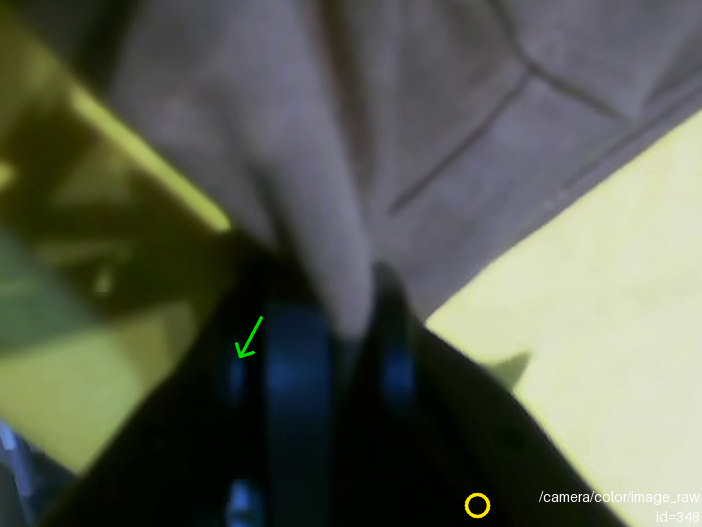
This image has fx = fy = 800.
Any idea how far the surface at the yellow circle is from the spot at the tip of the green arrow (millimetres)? 37mm
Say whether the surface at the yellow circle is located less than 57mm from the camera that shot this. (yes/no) no
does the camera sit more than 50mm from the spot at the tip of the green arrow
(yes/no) yes
